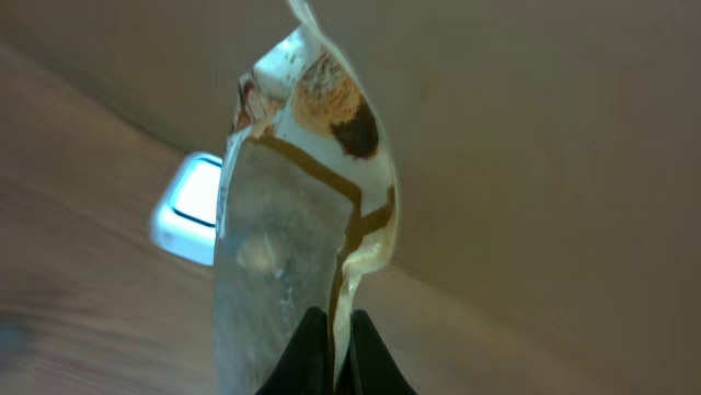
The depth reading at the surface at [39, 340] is 37.8cm.
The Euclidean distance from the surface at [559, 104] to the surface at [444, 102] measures 10.3cm.
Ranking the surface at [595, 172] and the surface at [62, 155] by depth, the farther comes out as the surface at [62, 155].
